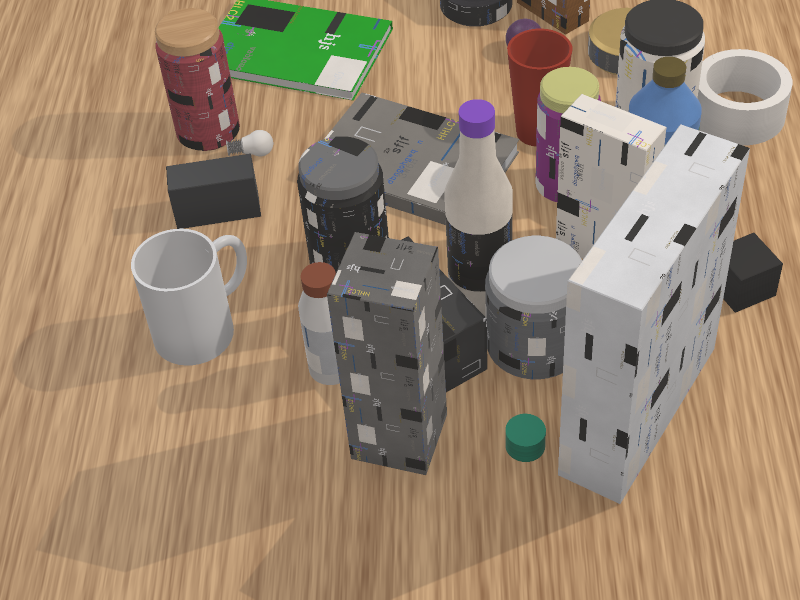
Query: What depth does the camera see the jar seen at (197, 79) at?
A: 5.45 m
B: 0.70 m
C: 2.75 m
D: 1.39 m
Result: D
Query: please estimate depth for the bottle seen at (318, 323)
A: 1.71 m
B: 1.18 m
Result: B
Query: farther from camera: the surface at (139, 21) than the surface at (277, 220)?
A: Yes
B: No
Result: A
